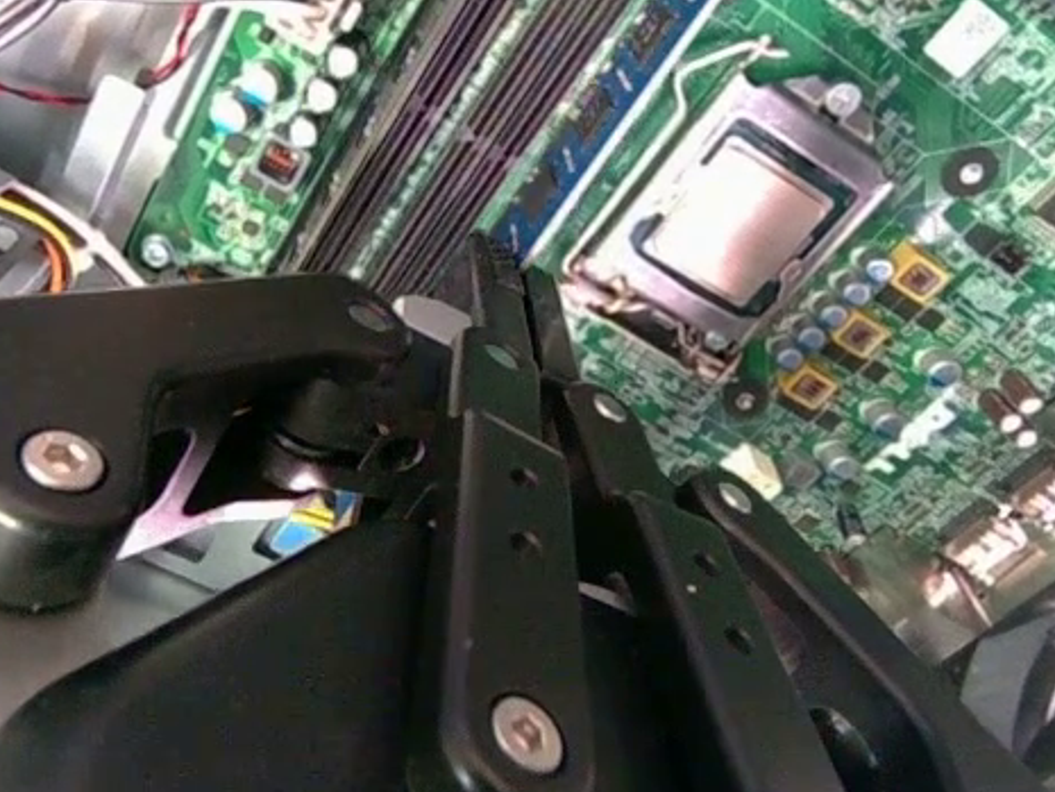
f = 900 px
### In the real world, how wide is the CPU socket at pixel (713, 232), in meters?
I'd say 0.065 meters.

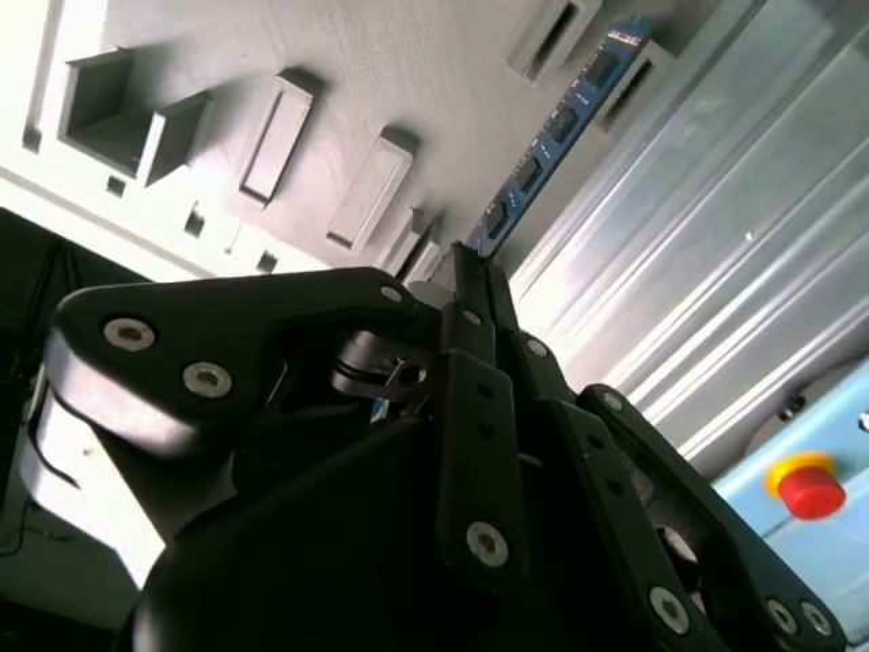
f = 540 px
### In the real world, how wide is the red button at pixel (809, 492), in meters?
I'd say 0.026 meters.

